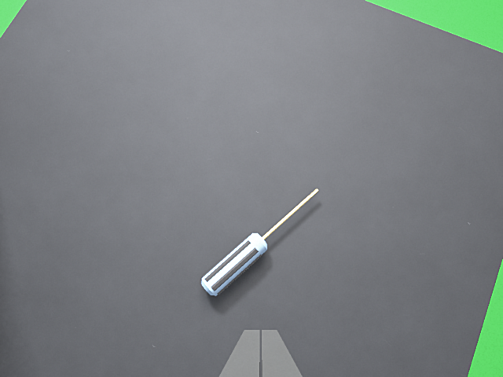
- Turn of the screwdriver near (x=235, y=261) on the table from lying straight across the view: 41 degrees
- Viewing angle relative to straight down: 12 degrees
